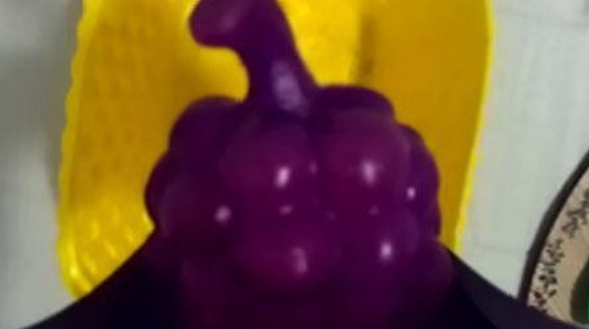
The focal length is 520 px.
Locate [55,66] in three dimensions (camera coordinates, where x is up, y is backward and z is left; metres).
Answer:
(0.067, -0.324, 0.166)

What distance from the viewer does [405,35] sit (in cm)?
30.0

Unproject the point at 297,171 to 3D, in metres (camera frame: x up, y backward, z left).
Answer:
(-0.001, -0.091, -0.001)

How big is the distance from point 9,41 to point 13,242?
0.148 metres

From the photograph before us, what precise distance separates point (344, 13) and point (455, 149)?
130 millimetres

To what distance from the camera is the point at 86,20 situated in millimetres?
212

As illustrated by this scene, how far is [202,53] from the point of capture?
32.3 cm

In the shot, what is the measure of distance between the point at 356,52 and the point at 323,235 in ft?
0.838

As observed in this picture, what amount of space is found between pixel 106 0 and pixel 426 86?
0.175 metres

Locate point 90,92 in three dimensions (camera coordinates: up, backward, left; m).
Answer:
(0.034, -0.230, 0.097)

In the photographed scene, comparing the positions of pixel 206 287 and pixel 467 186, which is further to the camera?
pixel 467 186

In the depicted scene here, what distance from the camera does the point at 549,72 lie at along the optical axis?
34.2cm

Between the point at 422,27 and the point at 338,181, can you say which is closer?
the point at 338,181

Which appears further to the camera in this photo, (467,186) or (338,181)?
(467,186)

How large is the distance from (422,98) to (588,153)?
0.574 feet

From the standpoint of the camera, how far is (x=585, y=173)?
34.4 cm

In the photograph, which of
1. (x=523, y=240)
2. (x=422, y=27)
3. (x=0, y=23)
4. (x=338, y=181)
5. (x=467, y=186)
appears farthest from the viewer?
(x=523, y=240)

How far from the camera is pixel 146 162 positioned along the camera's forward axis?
0.317 m

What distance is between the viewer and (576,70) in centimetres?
34.2

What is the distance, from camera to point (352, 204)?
0.305 ft

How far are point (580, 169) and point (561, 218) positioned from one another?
4.2 centimetres

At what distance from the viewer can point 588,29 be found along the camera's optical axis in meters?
0.338

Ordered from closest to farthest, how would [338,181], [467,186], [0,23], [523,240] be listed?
[338,181]
[467,186]
[0,23]
[523,240]
